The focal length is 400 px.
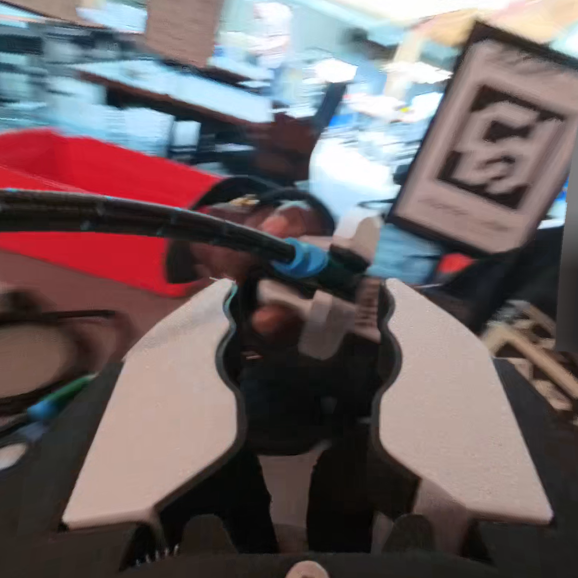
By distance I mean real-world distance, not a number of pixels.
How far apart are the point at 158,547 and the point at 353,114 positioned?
215.35 inches

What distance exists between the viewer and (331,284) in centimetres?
13.4

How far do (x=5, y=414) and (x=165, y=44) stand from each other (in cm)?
141.1

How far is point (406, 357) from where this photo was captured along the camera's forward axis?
3.52 inches

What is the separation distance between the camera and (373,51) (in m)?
4.941

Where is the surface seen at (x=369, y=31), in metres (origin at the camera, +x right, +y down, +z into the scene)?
(0.976, -3.008, 4.879)

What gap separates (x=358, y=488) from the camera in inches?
11.59

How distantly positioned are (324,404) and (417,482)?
12.55 inches

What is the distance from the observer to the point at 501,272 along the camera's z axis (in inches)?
13.35

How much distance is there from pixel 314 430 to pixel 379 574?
1.009ft

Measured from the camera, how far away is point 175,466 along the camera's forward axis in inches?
2.68

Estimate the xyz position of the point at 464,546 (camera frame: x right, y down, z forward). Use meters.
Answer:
(0.028, 0.041, 0.060)

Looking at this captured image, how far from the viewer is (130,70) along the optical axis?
6.009 feet

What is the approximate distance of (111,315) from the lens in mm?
425

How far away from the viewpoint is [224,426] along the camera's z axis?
0.075 meters

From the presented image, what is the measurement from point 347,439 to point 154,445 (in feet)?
1.003

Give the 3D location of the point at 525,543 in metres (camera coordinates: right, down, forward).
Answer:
(0.034, 0.037, 0.053)
